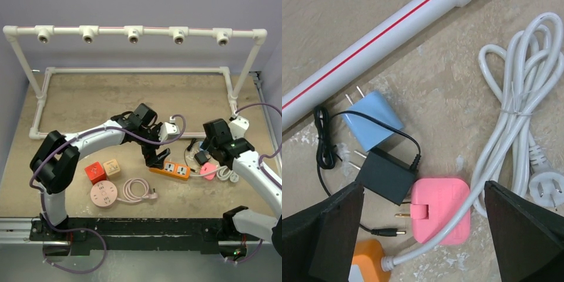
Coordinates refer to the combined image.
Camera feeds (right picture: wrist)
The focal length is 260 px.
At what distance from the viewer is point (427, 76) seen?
250 mm

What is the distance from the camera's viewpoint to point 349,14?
252mm

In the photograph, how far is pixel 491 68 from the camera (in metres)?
0.246

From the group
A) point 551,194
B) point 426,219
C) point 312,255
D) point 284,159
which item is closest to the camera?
point 312,255

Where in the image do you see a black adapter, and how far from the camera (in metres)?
(385, 173), 0.233 metres

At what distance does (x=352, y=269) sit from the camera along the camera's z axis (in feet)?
0.760

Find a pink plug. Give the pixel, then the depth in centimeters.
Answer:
(441, 212), 24.0 centimeters

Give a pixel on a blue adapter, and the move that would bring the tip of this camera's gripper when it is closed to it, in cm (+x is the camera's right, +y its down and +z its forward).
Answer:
(372,134), offset (-4.6, -3.4, 8.2)

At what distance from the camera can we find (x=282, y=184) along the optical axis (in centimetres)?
26.6

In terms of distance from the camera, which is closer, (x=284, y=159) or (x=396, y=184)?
(x=396, y=184)

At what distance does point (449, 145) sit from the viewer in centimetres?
25.2

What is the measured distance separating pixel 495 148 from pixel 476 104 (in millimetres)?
47

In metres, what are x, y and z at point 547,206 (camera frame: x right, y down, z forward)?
(0.111, 0.059, 0.224)

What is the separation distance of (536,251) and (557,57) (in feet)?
0.617

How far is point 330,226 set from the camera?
0.099 m

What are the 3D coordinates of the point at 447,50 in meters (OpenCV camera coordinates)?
(0.024, -0.088, 0.248)

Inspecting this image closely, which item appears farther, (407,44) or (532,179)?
(407,44)

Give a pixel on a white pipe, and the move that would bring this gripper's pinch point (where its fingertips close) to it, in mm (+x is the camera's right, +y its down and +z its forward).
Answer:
(308, 88), offset (-104, -76, 85)

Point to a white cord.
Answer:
(520,100)

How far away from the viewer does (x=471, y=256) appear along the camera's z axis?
25.7 cm

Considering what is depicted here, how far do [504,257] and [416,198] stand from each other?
0.136 metres

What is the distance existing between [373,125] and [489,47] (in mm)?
131
